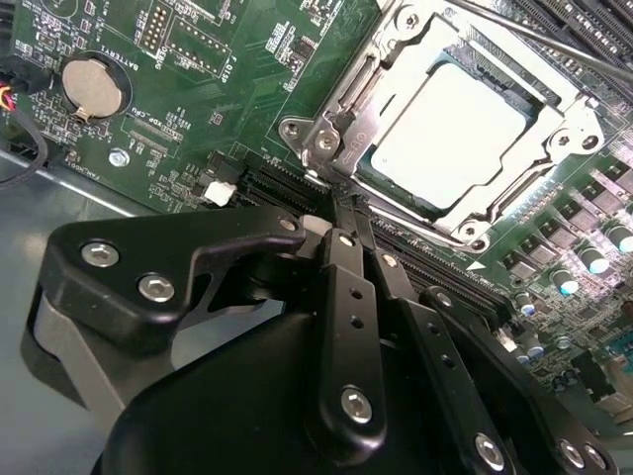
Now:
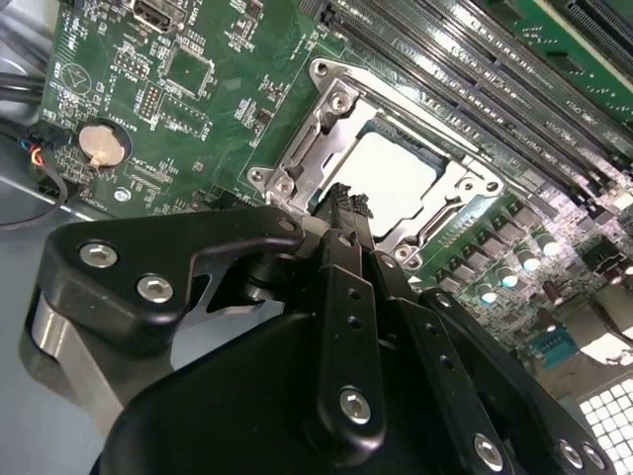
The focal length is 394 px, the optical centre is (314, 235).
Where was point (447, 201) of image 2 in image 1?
[533, 161]
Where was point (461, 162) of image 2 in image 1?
[557, 108]
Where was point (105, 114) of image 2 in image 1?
[96, 46]
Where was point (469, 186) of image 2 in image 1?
[564, 140]
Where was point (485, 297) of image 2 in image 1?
[565, 286]
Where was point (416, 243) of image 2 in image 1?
[487, 218]
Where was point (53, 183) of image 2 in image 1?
[31, 140]
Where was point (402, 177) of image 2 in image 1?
[481, 128]
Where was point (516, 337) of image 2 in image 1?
[591, 337]
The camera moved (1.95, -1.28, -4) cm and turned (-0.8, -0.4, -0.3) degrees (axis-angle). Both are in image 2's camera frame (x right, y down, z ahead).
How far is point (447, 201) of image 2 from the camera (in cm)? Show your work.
Same point in image 1: (533, 161)
Lens distortion: small
Without the rotation = (533, 161) rotated by (0.8, 0.4, 0.3) degrees = (538, 156)
Shift in x = 538 - 447 = 91 px
Pixels from centre = 538 - 314 = 224 px
Depth = (focal length * move right - pixels from centre * move ahead) / shift = (394 * 1.95 - 224 * (-4)) / 91 = (768.3 - (-896)) / 91 = 1664.3 / 91 = 18.3 cm
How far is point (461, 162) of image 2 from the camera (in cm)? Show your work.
Same point in image 1: (557, 108)
Lens distortion: small
Without the rotation = (557, 108) rotated by (0.8, 0.4, 0.3) degrees = (563, 103)
Shift in x = 563 - 461 = 102 px
Pixels from centre = 563 - 314 = 249 px
Depth = (focal length * move right - pixels from centre * move ahead) / shift = (394 * 1.95 - 249 * (-4)) / 102 = (768.3 - (-996)) / 102 = 1764.3 / 102 = 17.3 cm
